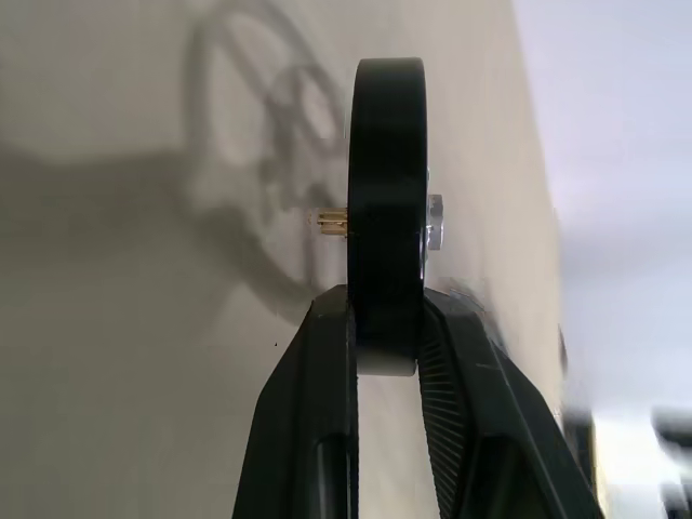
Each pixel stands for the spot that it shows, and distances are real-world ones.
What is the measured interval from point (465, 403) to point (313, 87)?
0.410 ft

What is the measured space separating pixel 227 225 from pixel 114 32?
1.87 inches

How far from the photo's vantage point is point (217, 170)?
0.109m

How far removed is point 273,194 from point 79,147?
56 mm

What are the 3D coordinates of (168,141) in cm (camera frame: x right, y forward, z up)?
(-4.0, 9.6, 2.8)

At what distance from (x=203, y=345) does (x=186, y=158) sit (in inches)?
1.74

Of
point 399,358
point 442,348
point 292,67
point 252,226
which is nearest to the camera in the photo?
point 442,348

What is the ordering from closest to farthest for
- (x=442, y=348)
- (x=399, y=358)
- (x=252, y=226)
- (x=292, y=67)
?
(x=442, y=348)
(x=399, y=358)
(x=252, y=226)
(x=292, y=67)

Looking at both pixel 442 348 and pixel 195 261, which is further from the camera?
pixel 195 261

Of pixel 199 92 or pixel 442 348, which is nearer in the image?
pixel 442 348

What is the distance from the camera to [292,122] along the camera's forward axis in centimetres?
13.9

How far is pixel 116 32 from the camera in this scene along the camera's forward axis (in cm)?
8.7

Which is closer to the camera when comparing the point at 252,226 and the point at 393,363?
the point at 393,363

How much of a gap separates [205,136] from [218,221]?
0.069 feet

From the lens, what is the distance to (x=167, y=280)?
94 mm

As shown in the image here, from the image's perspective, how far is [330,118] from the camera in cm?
16.0

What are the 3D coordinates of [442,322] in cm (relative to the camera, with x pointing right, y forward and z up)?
(1.7, 7.7, -1.0)

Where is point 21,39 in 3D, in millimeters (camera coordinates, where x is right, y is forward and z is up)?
(-55, 72, 38)

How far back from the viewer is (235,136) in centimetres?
11.5

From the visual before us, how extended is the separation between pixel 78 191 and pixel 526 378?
0.279 ft

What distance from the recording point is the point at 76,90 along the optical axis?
79 mm

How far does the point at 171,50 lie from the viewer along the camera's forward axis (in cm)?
9.8

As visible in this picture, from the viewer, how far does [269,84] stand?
0.427 feet
